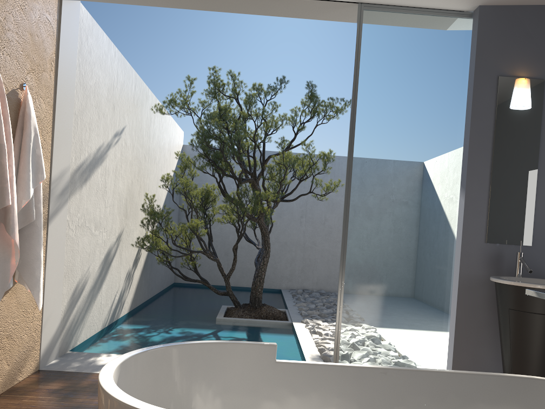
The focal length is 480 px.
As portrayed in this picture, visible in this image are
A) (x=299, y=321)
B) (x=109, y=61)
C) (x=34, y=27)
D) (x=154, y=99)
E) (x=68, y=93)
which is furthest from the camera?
(x=154, y=99)

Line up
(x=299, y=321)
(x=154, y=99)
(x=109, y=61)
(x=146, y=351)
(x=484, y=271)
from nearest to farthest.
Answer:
(x=146, y=351) → (x=484, y=271) → (x=109, y=61) → (x=299, y=321) → (x=154, y=99)

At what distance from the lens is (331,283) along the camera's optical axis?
956cm

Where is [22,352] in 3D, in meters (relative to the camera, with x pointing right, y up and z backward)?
(-1.78, -1.05, -3.35)

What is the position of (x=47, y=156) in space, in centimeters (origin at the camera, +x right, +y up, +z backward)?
(-169, 36, -364)

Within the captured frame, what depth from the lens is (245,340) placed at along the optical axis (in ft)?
17.2

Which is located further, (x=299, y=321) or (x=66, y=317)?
(x=299, y=321)

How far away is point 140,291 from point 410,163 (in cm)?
447

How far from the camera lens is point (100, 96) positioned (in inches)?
187

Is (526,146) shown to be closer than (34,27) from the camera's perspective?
No

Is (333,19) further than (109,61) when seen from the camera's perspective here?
No

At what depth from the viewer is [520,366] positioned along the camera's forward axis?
3.08m

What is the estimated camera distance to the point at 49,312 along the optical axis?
376 centimetres

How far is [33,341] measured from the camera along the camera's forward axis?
138 inches

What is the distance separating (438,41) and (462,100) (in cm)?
50

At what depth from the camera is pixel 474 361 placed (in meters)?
3.61

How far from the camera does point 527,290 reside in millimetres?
1371

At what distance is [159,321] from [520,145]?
175 inches

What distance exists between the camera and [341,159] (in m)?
9.69

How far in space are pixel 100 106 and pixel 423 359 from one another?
12.3 ft

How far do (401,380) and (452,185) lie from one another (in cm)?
215

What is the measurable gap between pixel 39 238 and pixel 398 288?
2644 mm

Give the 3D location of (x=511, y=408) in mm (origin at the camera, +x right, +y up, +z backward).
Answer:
(1038, -886, -2021)
